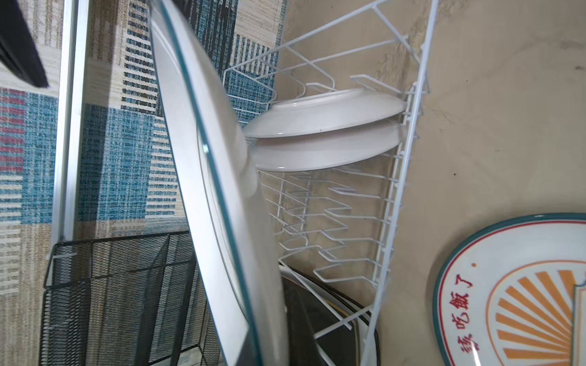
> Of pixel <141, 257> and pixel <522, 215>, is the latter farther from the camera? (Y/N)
N
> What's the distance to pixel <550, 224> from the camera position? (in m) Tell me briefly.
Close to 0.193 m.
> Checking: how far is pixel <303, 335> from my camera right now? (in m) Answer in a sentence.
It's roughly 0.073 m from the lens.
